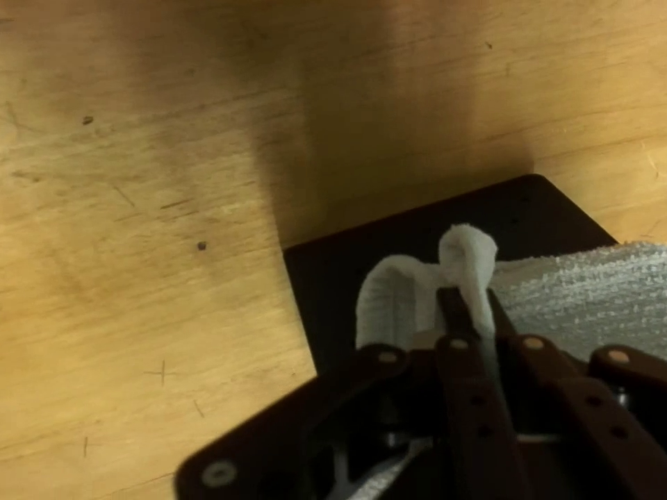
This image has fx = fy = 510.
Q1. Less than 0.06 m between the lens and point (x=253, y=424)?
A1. no

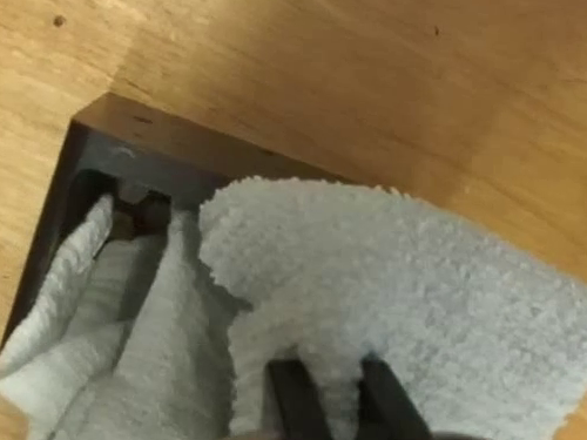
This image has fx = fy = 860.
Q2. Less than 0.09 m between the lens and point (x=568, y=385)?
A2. no

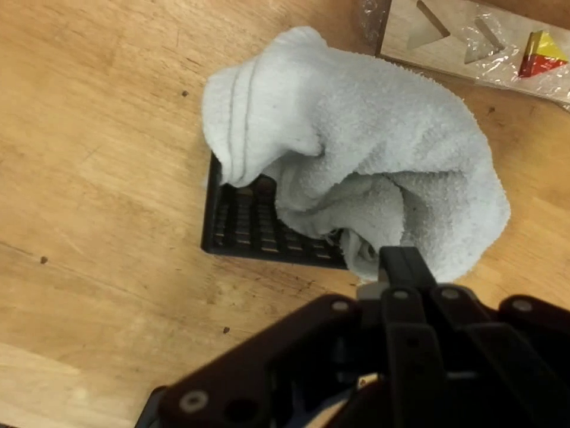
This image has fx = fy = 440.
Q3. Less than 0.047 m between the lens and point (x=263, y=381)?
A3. no

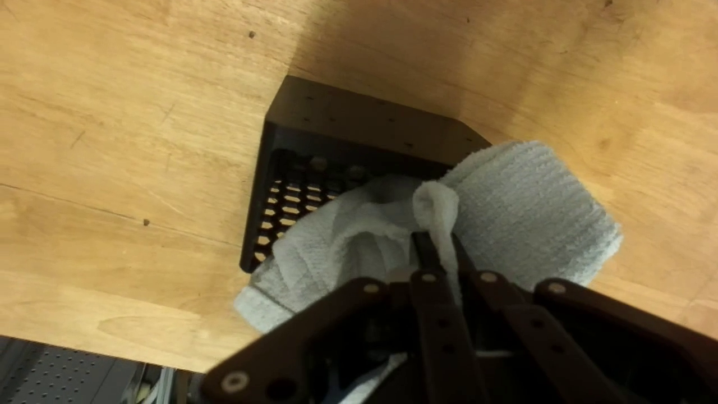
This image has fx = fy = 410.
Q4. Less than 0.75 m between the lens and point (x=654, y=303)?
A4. yes

